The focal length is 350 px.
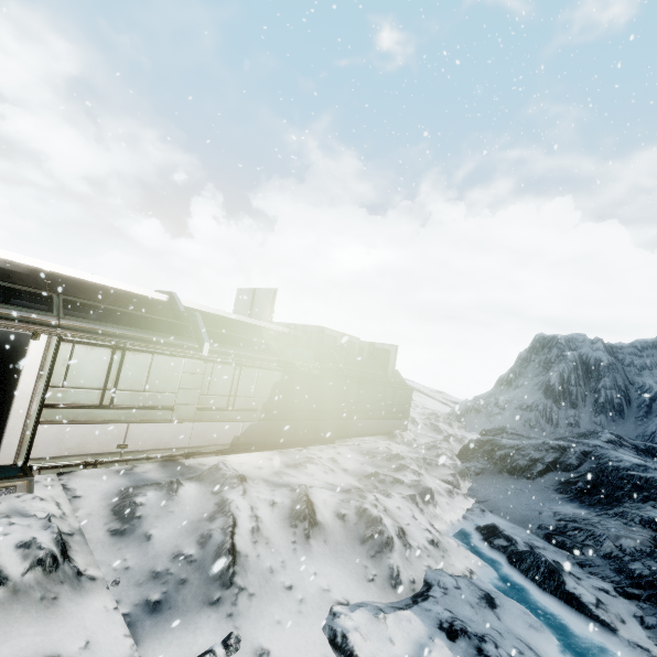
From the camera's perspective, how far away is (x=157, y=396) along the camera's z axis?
30.2ft

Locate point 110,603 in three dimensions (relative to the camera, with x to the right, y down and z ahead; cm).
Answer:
(-319, 403, 519)

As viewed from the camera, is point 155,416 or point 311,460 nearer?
point 155,416

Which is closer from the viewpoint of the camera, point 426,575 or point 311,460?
point 426,575

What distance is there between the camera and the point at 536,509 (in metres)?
13.2

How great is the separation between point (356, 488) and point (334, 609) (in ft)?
12.7

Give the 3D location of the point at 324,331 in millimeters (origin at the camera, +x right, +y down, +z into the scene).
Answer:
(-209, 160, 17506)

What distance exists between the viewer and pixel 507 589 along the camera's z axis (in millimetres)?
8680

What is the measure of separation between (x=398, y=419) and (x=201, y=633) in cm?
1617

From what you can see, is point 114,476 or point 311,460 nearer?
point 114,476

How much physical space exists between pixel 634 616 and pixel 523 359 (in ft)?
103

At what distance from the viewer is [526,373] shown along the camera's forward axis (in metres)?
35.2

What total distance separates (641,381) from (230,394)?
3415 cm

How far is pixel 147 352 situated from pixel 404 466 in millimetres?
9631

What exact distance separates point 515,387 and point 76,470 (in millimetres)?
36043

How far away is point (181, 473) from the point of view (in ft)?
29.3

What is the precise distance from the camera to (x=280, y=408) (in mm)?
12769

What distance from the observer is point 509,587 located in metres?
8.90

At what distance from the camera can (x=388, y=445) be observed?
1791 cm

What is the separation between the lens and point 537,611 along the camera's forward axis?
8.10 meters

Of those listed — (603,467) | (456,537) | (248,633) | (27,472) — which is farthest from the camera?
(603,467)

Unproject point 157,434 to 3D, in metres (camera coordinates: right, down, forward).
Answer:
(-4.52, 2.81, 9.27)

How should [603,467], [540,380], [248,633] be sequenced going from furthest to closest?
[540,380] → [603,467] → [248,633]
